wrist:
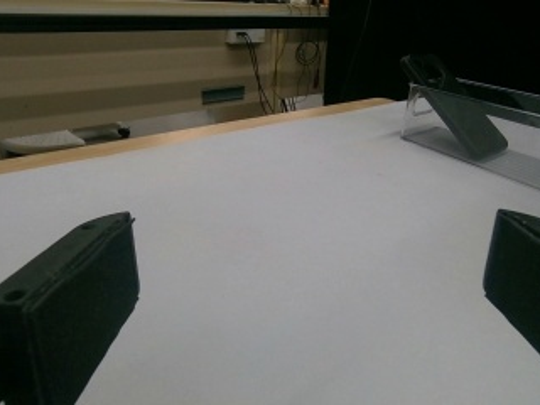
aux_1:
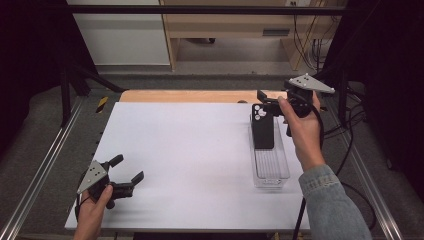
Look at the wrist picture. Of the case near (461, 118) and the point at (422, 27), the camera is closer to the case near (461, 118).
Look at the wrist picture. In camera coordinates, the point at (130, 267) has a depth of 3.4 in.
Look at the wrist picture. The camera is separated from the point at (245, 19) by 46.6 in.
